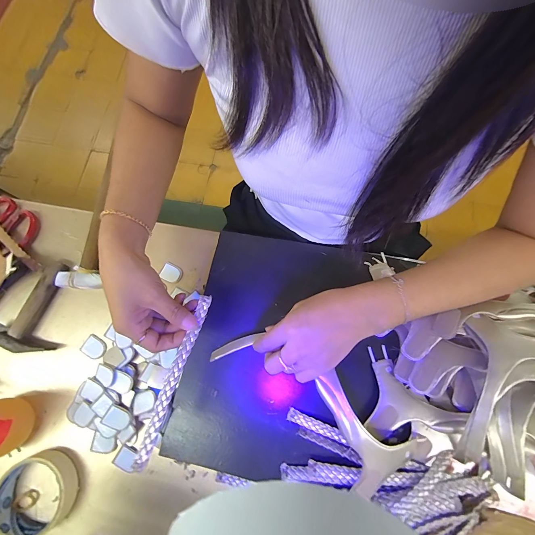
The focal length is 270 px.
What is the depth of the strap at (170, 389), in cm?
28.0
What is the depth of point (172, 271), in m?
0.408
